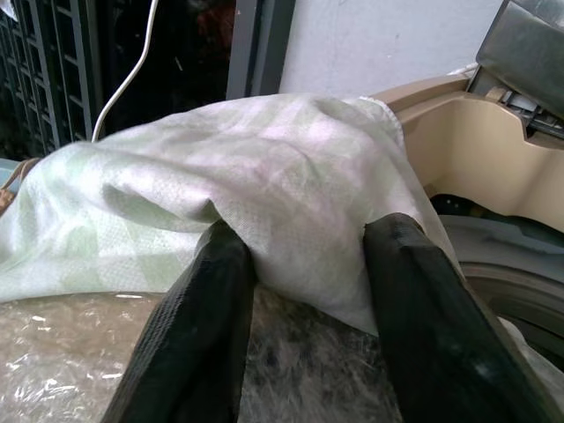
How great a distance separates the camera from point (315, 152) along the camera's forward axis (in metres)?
0.114

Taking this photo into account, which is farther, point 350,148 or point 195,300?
point 350,148

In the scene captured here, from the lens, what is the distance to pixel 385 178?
0.375 feet

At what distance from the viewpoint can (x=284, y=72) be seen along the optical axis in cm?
62.6

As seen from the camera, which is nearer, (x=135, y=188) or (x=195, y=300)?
(x=195, y=300)

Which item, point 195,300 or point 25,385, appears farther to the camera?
point 25,385

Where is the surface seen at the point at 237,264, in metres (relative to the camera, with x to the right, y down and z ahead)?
(-0.009, 0.011, 0.069)

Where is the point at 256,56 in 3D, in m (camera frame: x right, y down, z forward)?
(-0.046, -0.264, 0.625)

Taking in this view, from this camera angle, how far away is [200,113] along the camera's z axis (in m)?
0.159

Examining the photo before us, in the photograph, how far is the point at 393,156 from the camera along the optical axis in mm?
135

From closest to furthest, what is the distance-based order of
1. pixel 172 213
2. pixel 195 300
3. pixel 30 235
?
pixel 195 300
pixel 172 213
pixel 30 235

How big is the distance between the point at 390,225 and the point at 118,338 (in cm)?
8.2

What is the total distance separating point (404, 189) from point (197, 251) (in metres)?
0.071

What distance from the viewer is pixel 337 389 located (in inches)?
3.55

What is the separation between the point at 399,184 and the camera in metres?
0.116

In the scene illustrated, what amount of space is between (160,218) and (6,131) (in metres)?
1.438

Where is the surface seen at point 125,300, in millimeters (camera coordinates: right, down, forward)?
(-48, 28, 108)

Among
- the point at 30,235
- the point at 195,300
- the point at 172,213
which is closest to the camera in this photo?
the point at 195,300

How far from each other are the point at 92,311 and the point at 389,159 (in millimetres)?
107

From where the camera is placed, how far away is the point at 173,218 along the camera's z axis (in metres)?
0.091

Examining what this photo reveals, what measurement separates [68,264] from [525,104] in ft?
1.053

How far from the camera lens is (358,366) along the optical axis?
9.2 centimetres

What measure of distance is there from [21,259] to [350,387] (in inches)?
4.43
